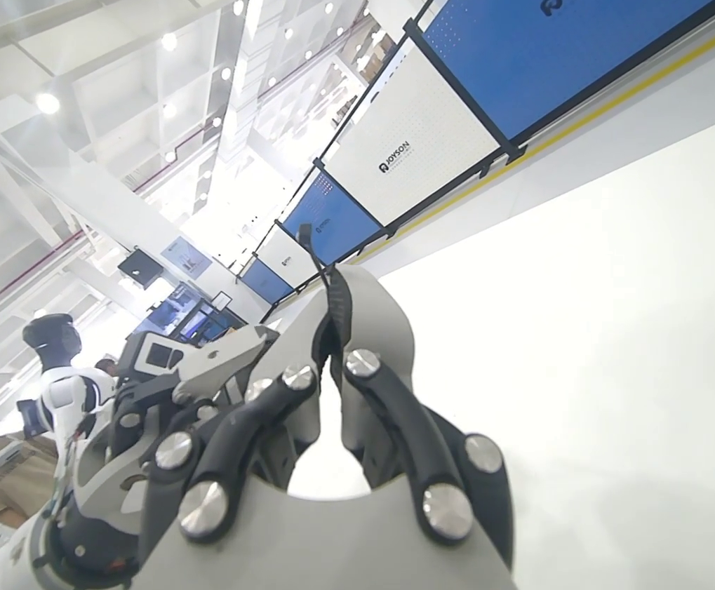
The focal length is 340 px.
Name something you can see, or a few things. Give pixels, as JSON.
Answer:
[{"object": "black zip tie", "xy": [311, 256]}]

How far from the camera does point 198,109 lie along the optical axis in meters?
6.120

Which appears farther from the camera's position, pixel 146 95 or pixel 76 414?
pixel 146 95

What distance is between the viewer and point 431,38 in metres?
1.955

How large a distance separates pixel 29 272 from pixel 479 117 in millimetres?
8087

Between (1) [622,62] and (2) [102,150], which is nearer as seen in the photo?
(1) [622,62]

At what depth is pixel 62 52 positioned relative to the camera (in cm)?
397.0

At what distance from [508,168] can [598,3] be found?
2.819ft

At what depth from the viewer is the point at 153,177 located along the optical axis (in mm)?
6139

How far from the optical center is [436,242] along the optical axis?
2349 millimetres

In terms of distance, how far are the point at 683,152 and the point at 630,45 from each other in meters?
2.101

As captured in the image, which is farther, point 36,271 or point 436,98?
point 36,271

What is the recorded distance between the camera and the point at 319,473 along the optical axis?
0.401 m

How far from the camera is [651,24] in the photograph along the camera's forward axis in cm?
160.1

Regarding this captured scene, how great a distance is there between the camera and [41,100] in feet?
13.051

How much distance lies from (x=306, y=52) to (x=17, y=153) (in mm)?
6050

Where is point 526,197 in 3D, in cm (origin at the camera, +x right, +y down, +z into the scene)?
(96.0, -55.6, 184.1)

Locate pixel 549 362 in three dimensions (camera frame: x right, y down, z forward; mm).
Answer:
(159, 55, 269)
